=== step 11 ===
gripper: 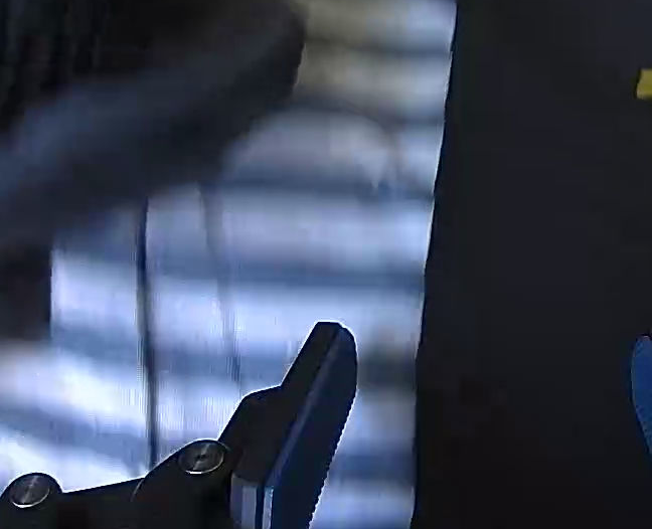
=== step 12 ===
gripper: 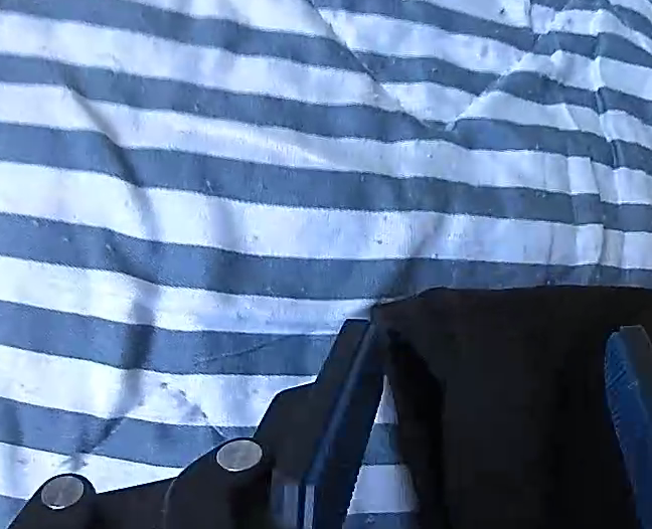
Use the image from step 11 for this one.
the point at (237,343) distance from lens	13 cm.
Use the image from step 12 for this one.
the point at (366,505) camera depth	13 cm.
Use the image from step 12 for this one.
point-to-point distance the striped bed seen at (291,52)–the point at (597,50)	10 cm.
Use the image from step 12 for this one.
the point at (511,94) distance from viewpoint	16 cm.
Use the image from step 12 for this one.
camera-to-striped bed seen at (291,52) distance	14 cm.
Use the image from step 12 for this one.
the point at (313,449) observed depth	8 cm.
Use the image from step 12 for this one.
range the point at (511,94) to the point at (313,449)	11 cm.
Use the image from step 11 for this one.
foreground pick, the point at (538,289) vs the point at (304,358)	The point at (304,358).
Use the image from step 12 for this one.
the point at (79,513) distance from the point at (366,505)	7 cm.
